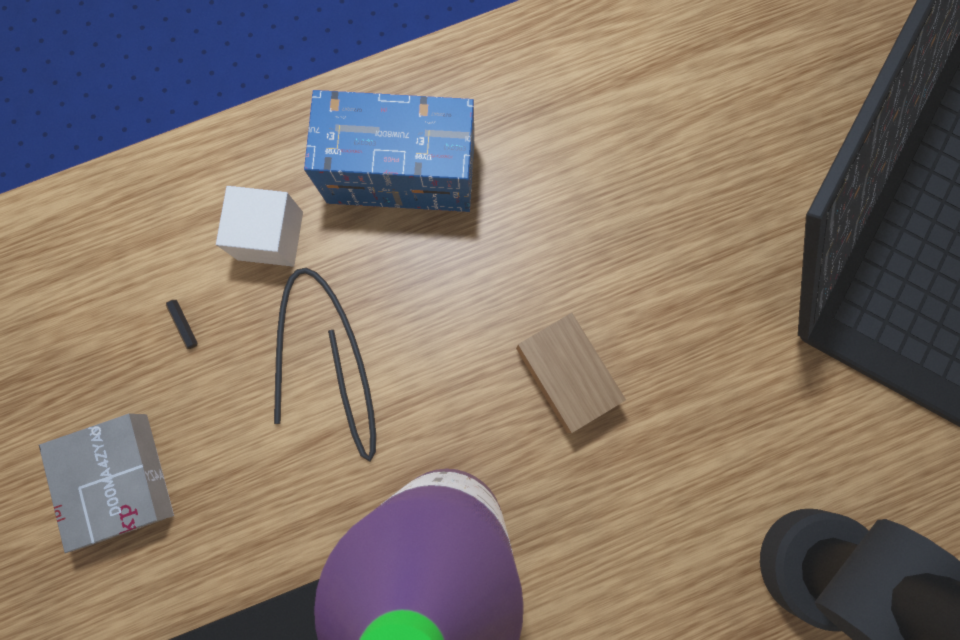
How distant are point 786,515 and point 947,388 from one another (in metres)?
0.162

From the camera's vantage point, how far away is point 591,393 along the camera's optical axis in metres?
0.496

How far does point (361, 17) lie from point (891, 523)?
5.091 ft

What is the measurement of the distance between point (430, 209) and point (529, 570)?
0.296 m

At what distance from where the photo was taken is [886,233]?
532mm

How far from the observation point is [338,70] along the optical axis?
56.9cm

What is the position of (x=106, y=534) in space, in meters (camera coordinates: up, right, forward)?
(-0.155, -0.270, 0.479)

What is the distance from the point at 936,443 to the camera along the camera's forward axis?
0.518 meters

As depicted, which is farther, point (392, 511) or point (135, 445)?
point (135, 445)

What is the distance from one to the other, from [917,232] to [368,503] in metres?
0.487

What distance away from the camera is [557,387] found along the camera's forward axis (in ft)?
1.628

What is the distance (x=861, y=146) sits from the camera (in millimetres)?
372

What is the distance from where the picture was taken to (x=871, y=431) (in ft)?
1.704

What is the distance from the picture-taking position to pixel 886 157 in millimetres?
477

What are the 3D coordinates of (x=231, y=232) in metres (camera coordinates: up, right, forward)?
(0.066, -0.187, 0.497)

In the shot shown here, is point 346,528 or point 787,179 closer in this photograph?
point 346,528

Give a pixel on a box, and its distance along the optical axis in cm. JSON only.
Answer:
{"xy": [105, 481], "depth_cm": 48.5}

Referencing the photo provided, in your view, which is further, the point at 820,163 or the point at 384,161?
the point at 820,163
